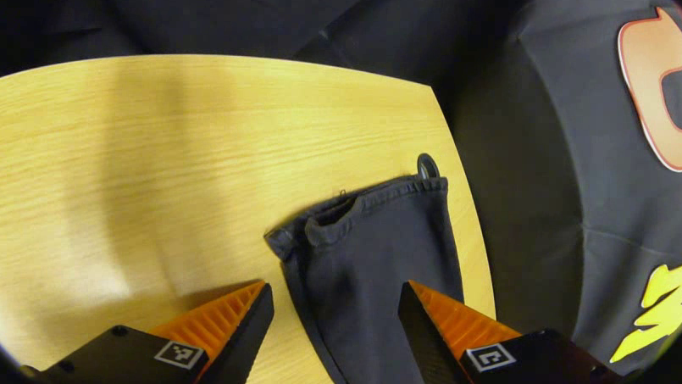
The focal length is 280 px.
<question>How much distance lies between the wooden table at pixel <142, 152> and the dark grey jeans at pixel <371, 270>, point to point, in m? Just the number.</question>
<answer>0.204</answer>
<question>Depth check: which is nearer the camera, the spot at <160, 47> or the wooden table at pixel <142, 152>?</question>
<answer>wooden table at pixel <142, 152></answer>
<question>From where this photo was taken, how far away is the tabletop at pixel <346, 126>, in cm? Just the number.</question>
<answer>26.7</answer>
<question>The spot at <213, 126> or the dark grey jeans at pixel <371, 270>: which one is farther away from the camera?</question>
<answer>dark grey jeans at pixel <371, 270></answer>
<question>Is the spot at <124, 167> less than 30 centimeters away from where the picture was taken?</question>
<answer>Yep</answer>
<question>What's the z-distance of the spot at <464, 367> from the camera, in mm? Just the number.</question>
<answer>67</answer>
